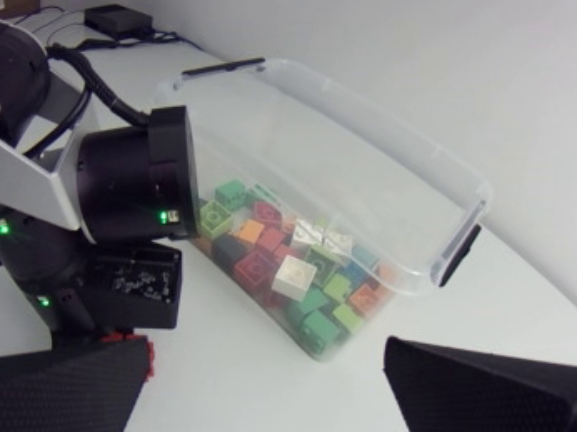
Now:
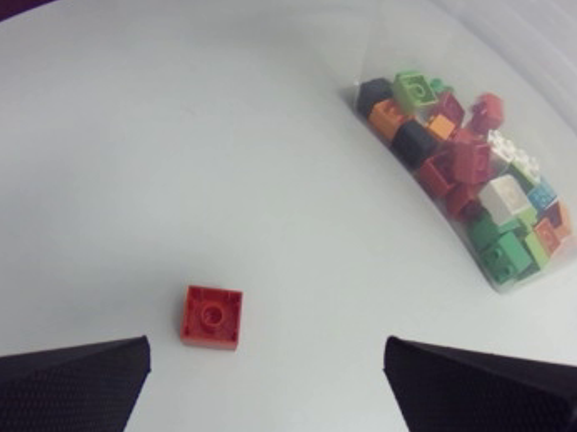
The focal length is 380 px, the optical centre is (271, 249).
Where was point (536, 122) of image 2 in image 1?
[291, 227]
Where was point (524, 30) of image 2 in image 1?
[258, 158]
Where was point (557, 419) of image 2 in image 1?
on the gripper
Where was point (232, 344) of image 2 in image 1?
out of view
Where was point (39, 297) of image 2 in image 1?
out of view
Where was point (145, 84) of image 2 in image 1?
hidden
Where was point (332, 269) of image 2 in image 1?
[165, 369]
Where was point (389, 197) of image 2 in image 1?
[212, 301]
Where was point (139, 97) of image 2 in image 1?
hidden
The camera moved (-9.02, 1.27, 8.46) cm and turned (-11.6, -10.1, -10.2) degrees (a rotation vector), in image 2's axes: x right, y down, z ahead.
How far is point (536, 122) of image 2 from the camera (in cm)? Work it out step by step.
In image 1: (291, 227)
Lens distortion: too large to triangulate
Estimated depth ≈ 18.1 cm
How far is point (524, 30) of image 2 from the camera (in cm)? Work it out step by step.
In image 1: (258, 158)
Lens distortion: too large to triangulate
Estimated depth ≈ 14.9 cm
